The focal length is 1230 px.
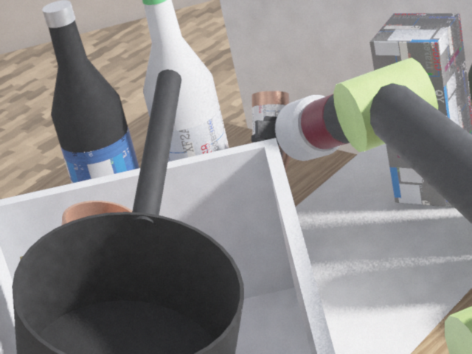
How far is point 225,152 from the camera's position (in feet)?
3.908

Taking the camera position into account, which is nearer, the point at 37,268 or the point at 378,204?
the point at 37,268

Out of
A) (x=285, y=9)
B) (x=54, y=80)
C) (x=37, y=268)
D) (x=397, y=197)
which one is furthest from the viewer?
(x=54, y=80)

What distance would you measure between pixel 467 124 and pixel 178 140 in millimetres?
317

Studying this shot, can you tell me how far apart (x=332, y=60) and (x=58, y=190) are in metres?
0.611

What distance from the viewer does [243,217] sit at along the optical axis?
4.003 feet

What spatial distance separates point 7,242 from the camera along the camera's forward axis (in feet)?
3.962

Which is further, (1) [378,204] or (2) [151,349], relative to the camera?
(1) [378,204]

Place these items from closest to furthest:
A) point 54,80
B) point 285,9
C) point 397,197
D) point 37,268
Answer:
point 37,268 → point 397,197 → point 285,9 → point 54,80

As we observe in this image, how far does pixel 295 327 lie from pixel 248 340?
0.156 ft

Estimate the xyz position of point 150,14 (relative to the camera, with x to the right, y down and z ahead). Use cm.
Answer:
(-8.8, -16.7, 126.3)

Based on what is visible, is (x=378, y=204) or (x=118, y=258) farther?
(x=378, y=204)

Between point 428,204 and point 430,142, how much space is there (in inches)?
14.61

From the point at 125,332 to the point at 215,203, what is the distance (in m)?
0.248

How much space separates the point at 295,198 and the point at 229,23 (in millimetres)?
454

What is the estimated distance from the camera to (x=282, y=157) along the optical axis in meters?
1.353

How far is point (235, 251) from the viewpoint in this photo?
1.238 m

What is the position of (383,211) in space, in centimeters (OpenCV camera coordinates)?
(16.3, 3.8, 136.4)

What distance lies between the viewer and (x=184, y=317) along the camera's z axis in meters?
1.012

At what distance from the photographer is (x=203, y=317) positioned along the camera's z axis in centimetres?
99.7

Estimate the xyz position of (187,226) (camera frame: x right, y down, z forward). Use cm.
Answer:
(-3.8, 3.8, 96.3)

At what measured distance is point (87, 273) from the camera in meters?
0.993

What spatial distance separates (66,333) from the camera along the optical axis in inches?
38.82
